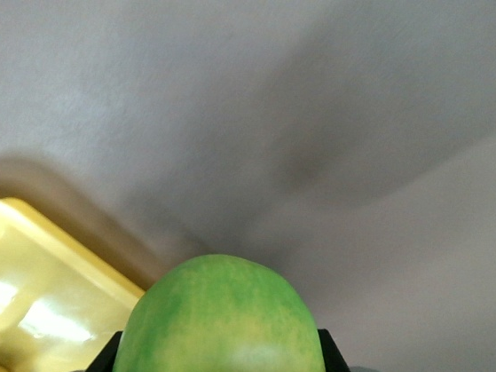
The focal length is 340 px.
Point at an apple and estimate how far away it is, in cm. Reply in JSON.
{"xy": [220, 348], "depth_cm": 10.1}
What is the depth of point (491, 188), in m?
0.21
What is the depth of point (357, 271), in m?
0.27
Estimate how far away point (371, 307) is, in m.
0.29
